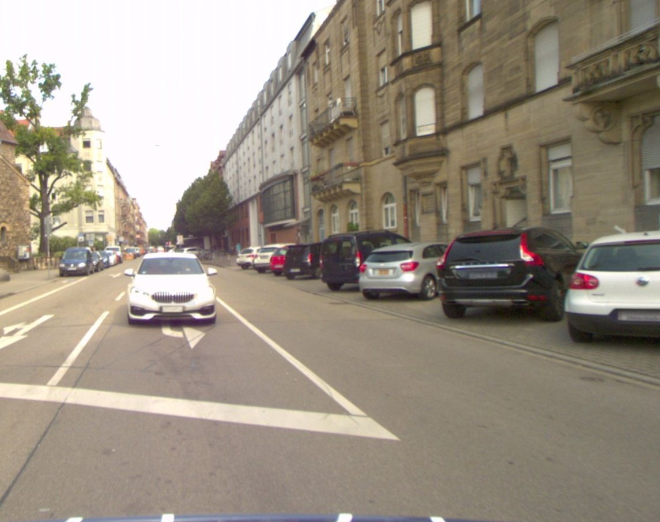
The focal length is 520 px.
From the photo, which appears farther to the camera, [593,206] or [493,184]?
[493,184]

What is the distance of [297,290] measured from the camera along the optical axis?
1970 centimetres

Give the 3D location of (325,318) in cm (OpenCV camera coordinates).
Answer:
(-25, 132, 1258)

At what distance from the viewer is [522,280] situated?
10098 millimetres

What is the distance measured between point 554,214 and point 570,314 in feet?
35.8

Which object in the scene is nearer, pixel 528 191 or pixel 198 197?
pixel 528 191

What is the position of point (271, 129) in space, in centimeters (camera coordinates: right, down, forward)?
(-643, -1359, 5488)

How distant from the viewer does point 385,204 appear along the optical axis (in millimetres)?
29943

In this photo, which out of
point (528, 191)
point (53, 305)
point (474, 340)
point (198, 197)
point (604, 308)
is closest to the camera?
point (604, 308)

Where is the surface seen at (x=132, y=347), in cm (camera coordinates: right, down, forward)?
(-331, 147, 833)

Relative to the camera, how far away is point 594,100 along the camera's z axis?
49.9 ft

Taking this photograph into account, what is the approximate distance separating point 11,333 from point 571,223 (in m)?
15.5

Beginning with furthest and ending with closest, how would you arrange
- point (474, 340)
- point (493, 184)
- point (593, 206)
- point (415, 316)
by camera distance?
point (493, 184)
point (593, 206)
point (415, 316)
point (474, 340)

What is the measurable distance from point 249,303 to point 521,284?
7.52 m

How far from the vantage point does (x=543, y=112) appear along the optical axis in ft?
60.4

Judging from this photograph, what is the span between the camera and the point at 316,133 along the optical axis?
118 feet

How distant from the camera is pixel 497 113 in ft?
66.3

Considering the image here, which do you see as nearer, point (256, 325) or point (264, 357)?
point (264, 357)

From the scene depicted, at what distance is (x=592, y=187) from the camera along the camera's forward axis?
55.5 feet

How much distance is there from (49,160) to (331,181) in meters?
33.5

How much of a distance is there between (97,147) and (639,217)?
2654 inches

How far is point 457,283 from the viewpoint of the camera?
1052 cm

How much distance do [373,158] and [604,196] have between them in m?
15.2
